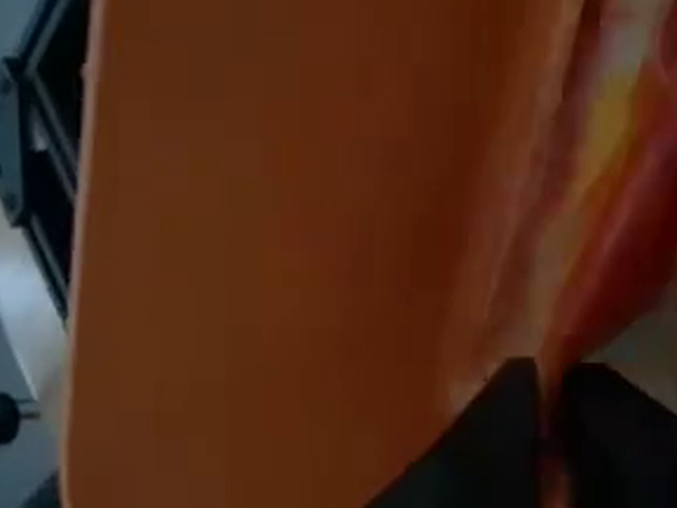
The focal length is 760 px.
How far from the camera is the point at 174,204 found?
0.518ft

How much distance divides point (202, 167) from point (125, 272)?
0.026 meters

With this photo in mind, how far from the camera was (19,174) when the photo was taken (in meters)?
0.413

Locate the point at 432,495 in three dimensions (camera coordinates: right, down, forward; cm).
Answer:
(0.8, 2.1, 6.5)

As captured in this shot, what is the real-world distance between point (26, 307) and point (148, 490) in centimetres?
32.9

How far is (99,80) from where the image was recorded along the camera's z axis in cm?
14.5

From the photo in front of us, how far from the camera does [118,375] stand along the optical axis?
16.7 cm

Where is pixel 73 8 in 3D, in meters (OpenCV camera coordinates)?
(-0.115, -0.110, 0.369)

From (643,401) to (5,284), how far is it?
0.470 metres

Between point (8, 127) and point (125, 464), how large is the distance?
0.286 metres

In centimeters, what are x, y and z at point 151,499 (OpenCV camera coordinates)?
(-4.0, 5.5, 17.8)

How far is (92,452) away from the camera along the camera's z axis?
172 mm

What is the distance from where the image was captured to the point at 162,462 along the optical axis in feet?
0.581

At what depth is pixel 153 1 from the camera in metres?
0.143

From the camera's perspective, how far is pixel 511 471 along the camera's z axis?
6.9 centimetres

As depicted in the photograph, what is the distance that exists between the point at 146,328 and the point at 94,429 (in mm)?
24

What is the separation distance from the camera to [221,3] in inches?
5.76
